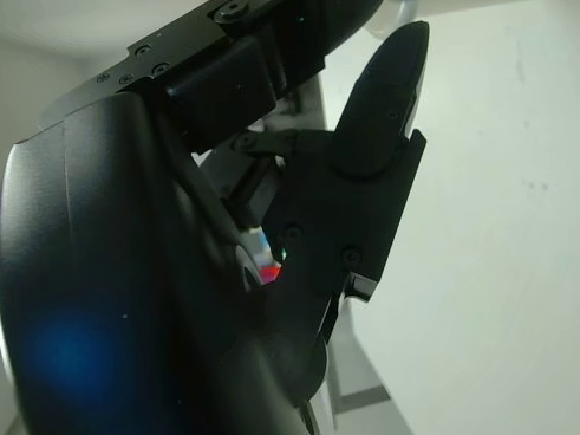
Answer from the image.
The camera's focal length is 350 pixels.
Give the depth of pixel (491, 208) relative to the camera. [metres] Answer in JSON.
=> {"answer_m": 0.292}
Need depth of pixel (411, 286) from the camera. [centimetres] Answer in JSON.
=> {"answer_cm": 47.9}
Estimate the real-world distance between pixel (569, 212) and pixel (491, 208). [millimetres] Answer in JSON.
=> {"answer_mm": 66}
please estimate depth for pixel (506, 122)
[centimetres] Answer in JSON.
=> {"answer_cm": 24.8}
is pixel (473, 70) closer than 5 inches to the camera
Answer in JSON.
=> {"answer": false}
